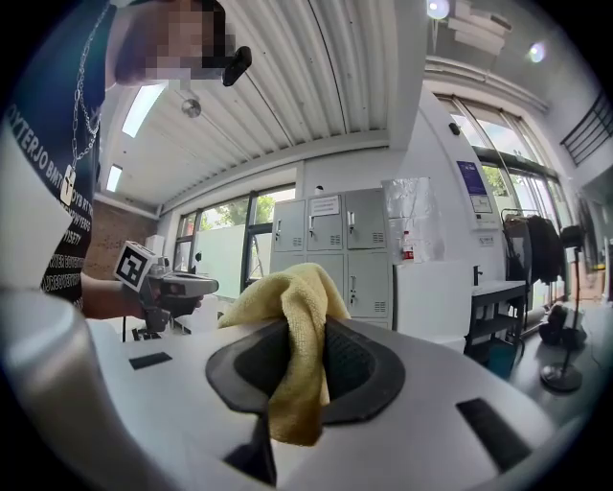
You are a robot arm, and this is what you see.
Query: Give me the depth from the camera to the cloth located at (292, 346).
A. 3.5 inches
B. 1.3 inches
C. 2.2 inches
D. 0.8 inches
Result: A
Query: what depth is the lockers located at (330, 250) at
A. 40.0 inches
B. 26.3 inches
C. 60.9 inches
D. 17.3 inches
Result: A
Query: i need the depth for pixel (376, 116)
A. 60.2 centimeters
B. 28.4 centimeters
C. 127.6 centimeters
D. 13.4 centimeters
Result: C
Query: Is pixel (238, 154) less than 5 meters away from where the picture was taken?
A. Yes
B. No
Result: A
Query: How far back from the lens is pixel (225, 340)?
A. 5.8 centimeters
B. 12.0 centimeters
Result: A
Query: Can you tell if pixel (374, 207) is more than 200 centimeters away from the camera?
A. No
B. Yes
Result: A
